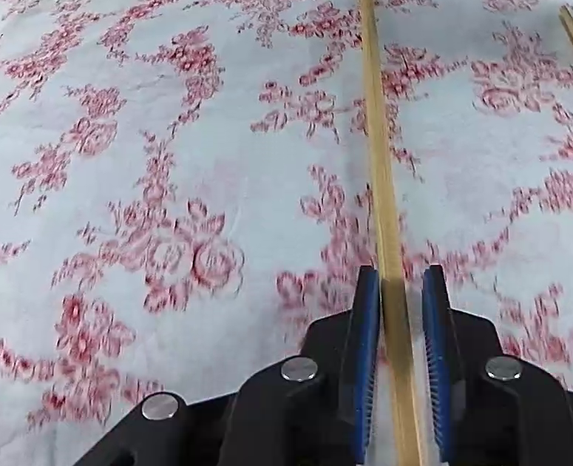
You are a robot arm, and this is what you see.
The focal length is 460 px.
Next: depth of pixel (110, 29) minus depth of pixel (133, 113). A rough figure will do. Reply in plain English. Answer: Pixel (110, 29) sits 40 mm further back.
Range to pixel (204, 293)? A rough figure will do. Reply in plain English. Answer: Roughly 139 mm.
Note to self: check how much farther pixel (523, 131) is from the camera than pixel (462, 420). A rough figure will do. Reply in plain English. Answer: My estimate is 86 mm.
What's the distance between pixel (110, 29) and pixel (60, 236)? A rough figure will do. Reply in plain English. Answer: About 131 mm apart.
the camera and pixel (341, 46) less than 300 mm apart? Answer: Yes
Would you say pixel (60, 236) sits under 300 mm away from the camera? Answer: Yes
